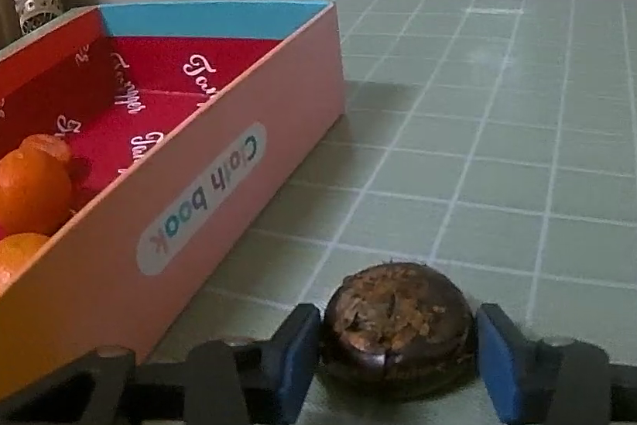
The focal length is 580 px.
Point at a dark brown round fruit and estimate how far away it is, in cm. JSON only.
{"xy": [402, 334], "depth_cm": 12.9}
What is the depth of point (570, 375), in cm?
8.2
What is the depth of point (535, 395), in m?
0.091
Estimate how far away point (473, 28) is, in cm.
37.1
